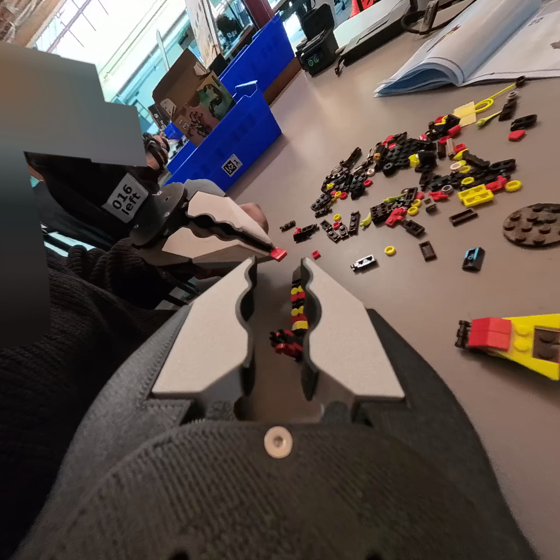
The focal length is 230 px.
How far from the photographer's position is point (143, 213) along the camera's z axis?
22.9 centimetres

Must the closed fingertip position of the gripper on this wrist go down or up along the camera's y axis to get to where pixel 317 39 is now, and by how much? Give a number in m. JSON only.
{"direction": "up", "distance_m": 0.525}

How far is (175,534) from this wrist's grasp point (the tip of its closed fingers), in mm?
128

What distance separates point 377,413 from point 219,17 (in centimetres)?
523.5

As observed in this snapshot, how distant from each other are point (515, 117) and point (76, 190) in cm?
35.9

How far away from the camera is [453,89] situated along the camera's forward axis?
0.258 metres

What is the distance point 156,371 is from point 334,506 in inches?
2.15

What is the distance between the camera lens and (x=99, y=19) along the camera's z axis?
13.253 feet

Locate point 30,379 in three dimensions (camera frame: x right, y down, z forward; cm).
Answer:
(-16.5, 6.6, 15.5)

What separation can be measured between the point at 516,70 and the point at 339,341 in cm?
32.1

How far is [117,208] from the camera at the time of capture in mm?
212

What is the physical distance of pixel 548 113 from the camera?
18.0 centimetres

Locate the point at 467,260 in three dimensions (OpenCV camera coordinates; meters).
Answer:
(0.128, -0.013, 0.161)

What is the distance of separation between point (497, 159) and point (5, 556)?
1.260ft

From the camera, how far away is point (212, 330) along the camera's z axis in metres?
0.082

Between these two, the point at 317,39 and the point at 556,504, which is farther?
the point at 317,39

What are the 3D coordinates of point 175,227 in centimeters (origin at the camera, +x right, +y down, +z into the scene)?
(-9.5, -4.7, 21.4)

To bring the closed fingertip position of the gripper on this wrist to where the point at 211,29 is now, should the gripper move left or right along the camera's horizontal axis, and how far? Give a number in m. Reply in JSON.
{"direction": "left", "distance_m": 0.266}

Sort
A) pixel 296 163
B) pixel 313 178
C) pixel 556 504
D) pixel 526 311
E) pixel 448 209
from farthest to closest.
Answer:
pixel 296 163 → pixel 313 178 → pixel 448 209 → pixel 526 311 → pixel 556 504

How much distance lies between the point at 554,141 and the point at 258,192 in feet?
1.199

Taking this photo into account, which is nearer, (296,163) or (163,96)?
(296,163)

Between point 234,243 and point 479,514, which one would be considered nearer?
point 479,514

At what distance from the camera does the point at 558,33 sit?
208mm

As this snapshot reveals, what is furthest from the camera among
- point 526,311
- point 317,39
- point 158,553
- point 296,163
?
point 317,39

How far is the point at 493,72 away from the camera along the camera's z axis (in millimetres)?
232

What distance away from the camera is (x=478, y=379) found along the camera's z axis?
0.421ft

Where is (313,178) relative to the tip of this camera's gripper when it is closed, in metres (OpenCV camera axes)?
(0.048, -0.134, 0.191)
